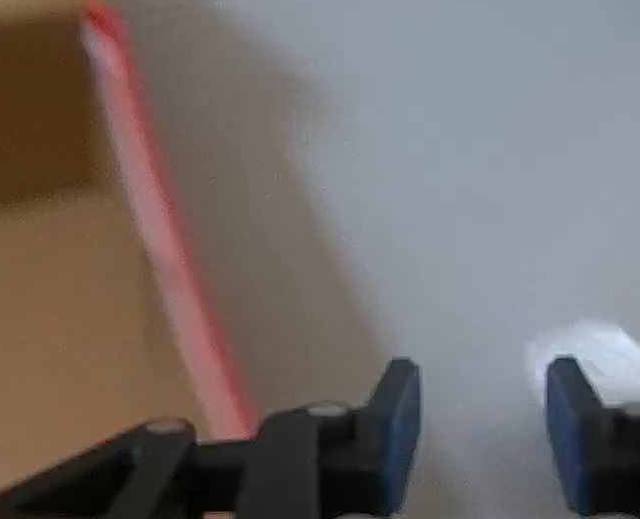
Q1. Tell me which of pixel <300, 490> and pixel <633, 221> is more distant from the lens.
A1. pixel <633, 221>

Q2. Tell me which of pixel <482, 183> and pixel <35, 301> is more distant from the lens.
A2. pixel <482, 183>

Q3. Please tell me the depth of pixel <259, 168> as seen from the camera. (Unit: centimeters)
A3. 40

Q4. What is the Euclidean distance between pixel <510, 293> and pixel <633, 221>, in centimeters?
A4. 12

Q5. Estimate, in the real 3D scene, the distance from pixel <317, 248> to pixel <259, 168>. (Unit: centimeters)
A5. 6

